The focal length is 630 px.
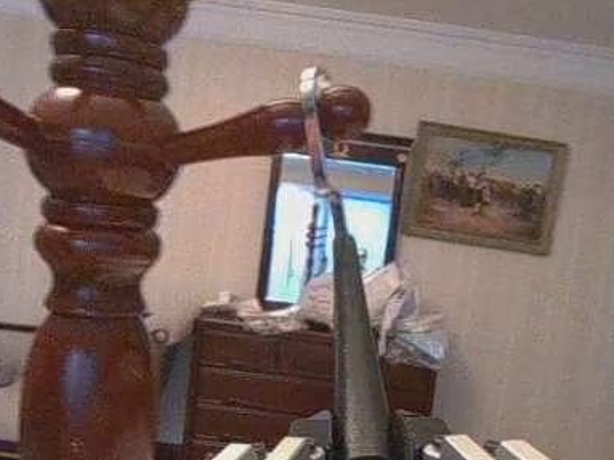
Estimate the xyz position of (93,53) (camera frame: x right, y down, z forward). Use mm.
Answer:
(-116, -96, 358)

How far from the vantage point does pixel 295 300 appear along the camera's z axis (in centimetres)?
335.8

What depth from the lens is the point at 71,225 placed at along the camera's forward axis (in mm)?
361

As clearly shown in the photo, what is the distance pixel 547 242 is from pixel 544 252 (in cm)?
5.5

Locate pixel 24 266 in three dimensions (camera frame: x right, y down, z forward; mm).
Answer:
(-1530, 205, 3467)

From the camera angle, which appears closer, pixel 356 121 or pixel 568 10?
pixel 356 121

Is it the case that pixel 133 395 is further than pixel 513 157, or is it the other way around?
pixel 513 157

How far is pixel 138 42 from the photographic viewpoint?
36.7cm

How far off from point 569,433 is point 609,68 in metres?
2.012

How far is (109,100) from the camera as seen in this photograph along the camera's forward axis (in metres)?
0.360

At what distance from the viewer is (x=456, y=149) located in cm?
341.2

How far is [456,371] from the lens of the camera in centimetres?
340.6

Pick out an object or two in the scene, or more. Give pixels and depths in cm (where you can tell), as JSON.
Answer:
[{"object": "clothes hanger", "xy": [353, 327]}, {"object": "dark wooden coat stand", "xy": [90, 295], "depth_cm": 36.4}]

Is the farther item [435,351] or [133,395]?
[435,351]

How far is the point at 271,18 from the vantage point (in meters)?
3.444

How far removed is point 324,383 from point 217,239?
1027mm

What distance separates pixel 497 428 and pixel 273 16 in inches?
99.82

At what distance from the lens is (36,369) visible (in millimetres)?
365
